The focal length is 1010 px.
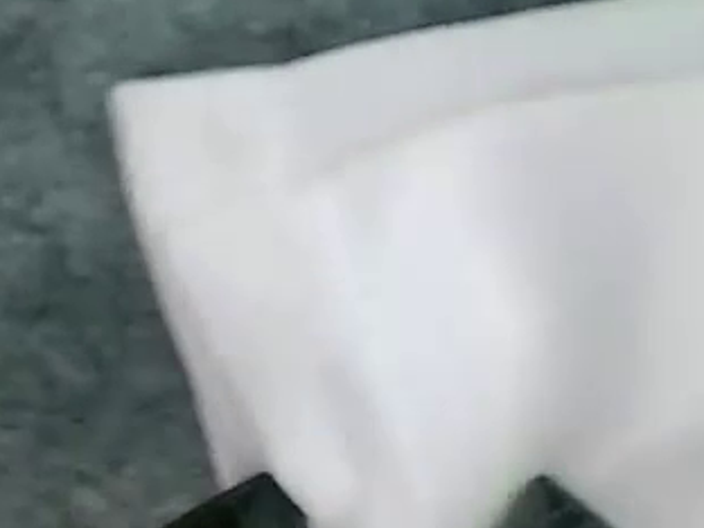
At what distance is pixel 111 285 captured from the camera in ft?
0.350

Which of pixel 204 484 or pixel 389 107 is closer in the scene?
pixel 389 107

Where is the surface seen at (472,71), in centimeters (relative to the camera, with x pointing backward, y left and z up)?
(-9.5, -1.1, 1.8)

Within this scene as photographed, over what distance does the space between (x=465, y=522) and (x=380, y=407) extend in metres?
0.018

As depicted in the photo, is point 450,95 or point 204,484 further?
point 204,484

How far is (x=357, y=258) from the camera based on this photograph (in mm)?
100

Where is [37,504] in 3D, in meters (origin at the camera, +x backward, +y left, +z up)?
(-0.119, 0.037, -0.028)

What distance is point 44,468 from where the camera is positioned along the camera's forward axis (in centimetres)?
11.7

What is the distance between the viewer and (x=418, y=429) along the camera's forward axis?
0.108 meters

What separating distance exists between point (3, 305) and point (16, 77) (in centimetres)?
2.5

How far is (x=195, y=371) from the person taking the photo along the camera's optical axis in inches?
4.34

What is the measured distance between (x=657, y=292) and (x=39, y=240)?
6.4 cm

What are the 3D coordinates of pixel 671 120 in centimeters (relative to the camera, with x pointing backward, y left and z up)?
(-9.7, -3.0, 1.4)

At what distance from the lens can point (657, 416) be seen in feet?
0.355

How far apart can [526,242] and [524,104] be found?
0.54 inches

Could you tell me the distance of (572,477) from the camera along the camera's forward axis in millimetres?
112

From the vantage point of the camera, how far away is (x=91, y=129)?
3.91 inches

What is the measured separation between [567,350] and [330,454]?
0.091 feet

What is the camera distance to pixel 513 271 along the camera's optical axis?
0.102 meters

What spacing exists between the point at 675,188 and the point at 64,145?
6.0 centimetres
